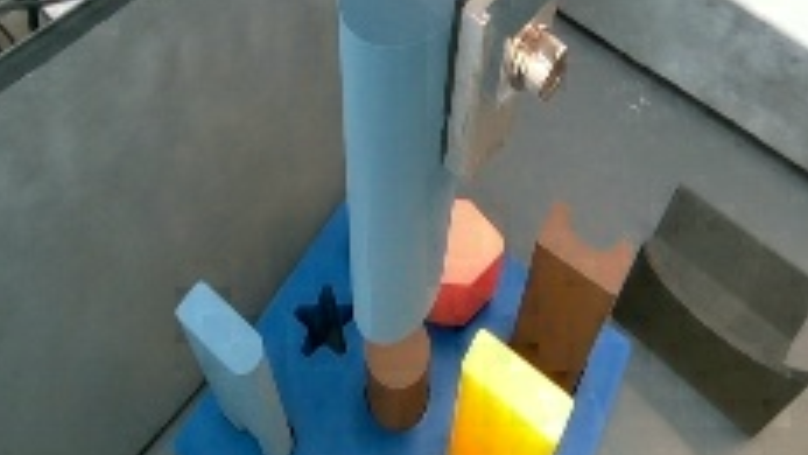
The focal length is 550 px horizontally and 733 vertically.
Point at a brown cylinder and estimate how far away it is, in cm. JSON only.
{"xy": [397, 372], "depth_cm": 32.6}
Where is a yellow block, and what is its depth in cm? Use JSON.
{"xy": [508, 425], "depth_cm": 27.3}
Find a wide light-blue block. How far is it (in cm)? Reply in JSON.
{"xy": [229, 351], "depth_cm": 27.8}
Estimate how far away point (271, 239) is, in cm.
45.5
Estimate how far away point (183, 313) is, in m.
0.290
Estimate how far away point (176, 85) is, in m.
0.413
